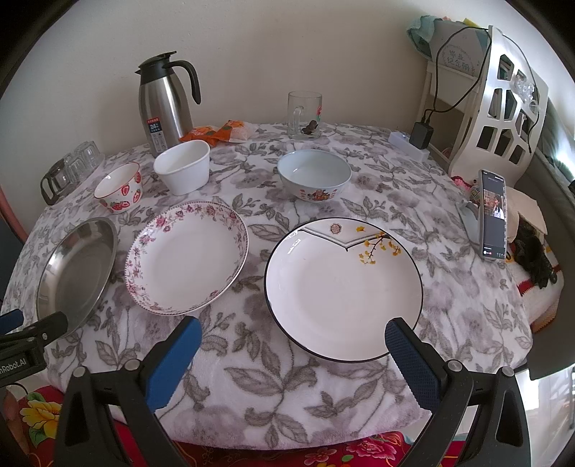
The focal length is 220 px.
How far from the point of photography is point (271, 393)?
18.6 cm

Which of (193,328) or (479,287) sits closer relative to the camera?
(193,328)

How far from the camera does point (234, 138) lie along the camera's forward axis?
0.45m

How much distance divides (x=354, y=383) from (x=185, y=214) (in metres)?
0.32

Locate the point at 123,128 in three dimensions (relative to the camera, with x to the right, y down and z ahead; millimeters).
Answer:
(-560, -414, 486)

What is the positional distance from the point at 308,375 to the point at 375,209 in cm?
26.7

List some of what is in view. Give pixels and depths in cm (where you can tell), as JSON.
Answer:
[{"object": "steel thermos jug", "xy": [165, 104], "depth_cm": 36.1}, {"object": "steel plate", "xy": [76, 273]}, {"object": "pale blue bowl", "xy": [314, 176], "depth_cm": 35.5}, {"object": "white bowl", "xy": [183, 165]}, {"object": "glass mug", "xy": [304, 115]}, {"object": "strawberry bowl", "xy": [120, 187]}]

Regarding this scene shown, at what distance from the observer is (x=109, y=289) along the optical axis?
24.4 centimetres

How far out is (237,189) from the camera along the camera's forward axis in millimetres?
367

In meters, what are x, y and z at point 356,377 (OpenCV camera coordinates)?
(0.067, 0.127, 0.195)

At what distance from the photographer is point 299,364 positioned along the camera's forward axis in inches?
8.08

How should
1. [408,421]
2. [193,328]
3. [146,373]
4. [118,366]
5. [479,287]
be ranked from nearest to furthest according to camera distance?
[146,373] < [193,328] < [408,421] < [118,366] < [479,287]

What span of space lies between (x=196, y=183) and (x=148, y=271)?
0.18 m

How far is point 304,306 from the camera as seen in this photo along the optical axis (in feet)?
0.79

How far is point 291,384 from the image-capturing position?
19.2cm

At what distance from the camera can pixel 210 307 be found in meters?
0.24

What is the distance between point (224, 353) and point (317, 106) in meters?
0.51

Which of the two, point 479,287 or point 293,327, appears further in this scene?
point 479,287
